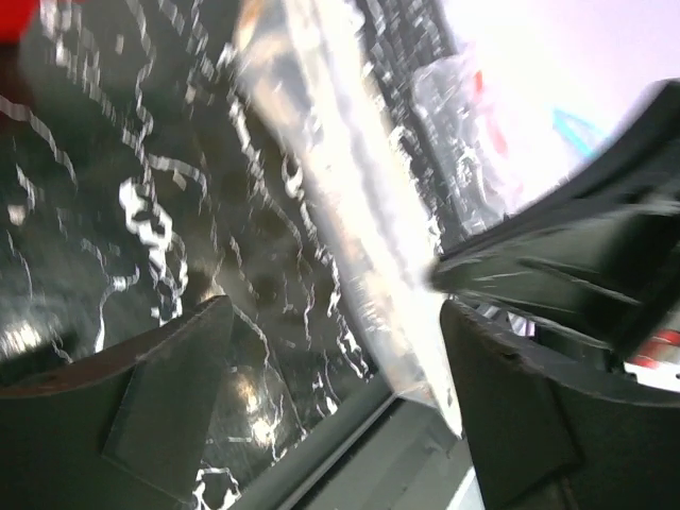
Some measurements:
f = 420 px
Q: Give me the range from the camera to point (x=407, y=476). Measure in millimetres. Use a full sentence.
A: The depth of point (x=407, y=476) is 368 millimetres.
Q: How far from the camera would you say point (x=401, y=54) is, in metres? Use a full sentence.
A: In camera coordinates, point (x=401, y=54) has a depth of 0.514 metres.
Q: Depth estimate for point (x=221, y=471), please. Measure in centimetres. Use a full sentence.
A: The estimated depth of point (x=221, y=471) from the camera is 25.0 centimetres.
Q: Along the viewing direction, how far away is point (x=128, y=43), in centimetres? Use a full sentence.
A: Point (x=128, y=43) has a depth from the camera of 25.7 centimetres.
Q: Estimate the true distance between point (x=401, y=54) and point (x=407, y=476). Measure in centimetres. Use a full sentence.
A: A string stretched from point (x=401, y=54) to point (x=407, y=476) would measure 47.3 centimetres.
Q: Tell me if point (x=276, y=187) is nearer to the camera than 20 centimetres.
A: nope
